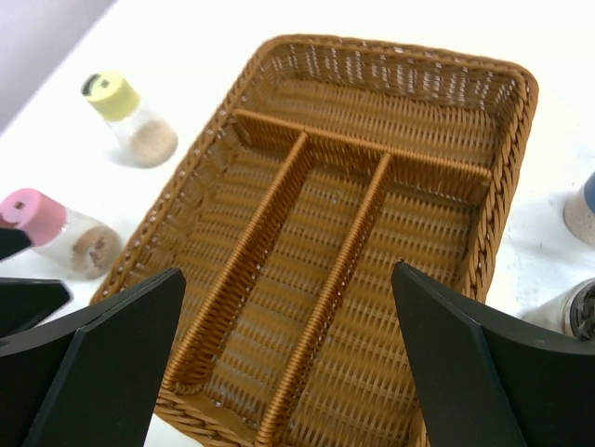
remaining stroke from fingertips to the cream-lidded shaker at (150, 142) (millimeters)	271
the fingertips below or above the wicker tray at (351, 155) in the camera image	below
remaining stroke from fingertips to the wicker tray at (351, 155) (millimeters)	197
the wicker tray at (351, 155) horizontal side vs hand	right
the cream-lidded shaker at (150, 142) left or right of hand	left
